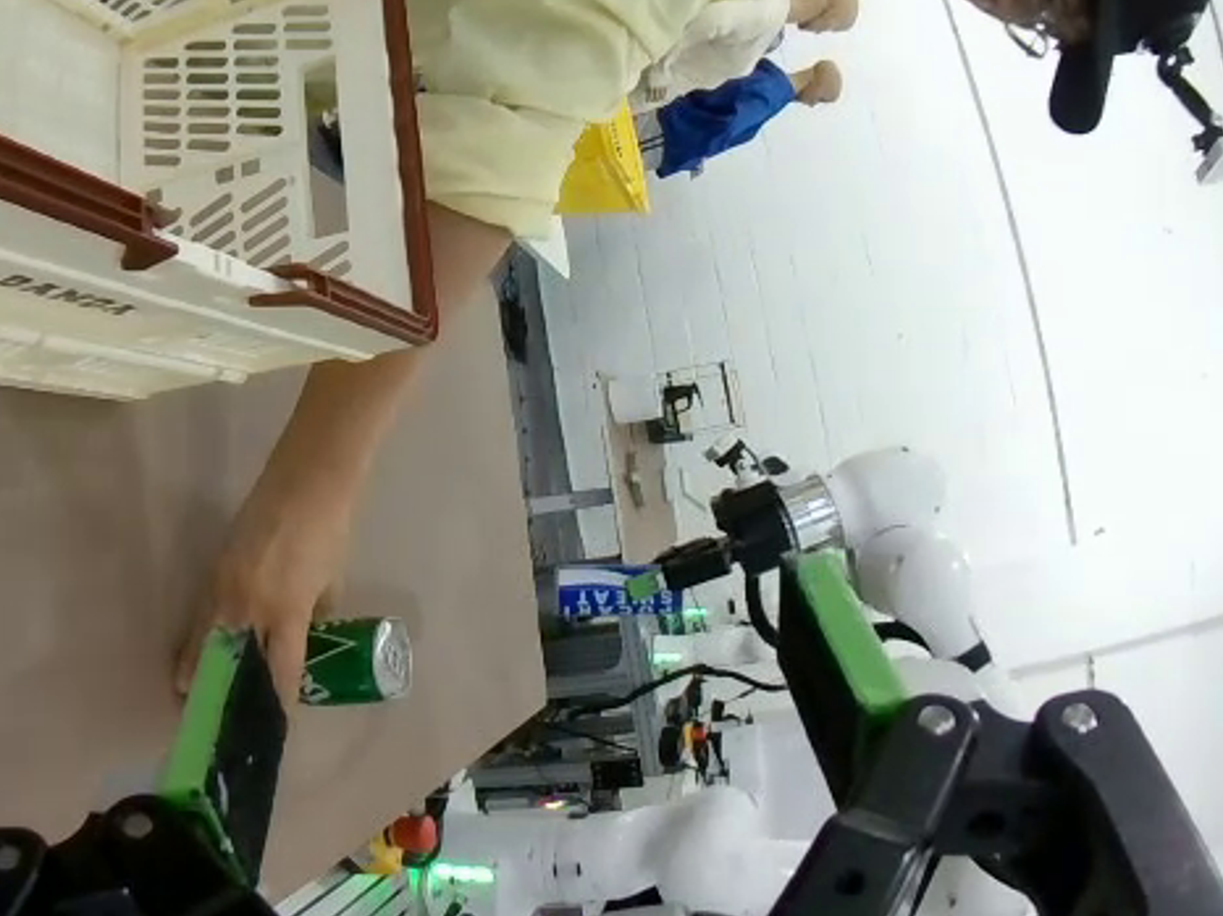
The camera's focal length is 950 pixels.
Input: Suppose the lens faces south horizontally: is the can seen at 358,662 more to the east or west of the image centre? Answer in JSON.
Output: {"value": "east"}
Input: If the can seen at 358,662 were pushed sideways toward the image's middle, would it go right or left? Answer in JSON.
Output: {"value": "right"}
